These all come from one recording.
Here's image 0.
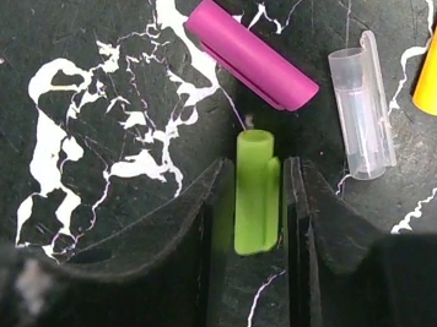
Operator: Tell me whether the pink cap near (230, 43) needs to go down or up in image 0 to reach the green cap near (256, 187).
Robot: Down
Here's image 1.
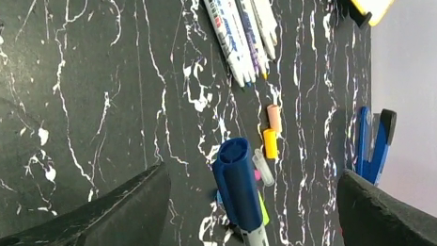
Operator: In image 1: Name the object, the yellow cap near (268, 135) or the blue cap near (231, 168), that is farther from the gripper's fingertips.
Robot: The yellow cap
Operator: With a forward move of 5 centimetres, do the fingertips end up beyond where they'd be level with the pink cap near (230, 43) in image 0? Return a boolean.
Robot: True
